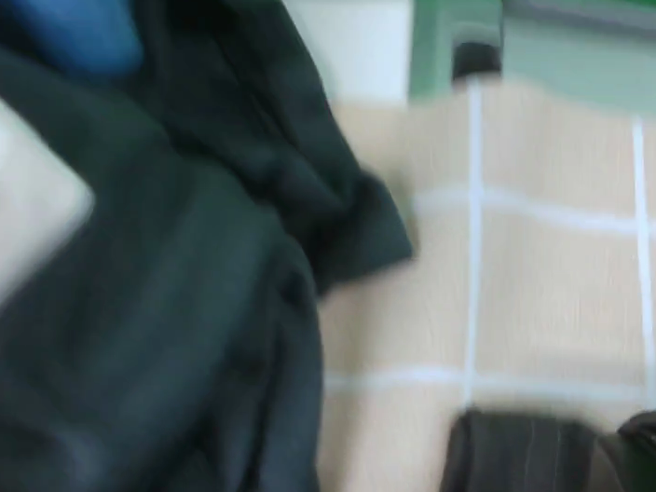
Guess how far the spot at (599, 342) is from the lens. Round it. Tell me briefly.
Measured from the camera, the spot at (599, 342) is 0.19 metres away.

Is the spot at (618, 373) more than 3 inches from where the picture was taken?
Yes

